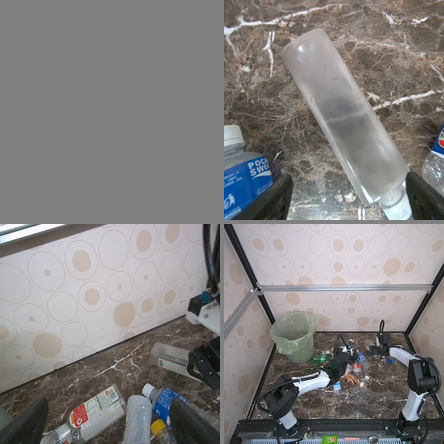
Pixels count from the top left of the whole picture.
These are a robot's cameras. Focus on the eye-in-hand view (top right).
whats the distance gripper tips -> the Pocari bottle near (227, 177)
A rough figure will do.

Distance is 11 cm.

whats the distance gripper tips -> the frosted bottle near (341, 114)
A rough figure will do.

Distance is 6 cm.

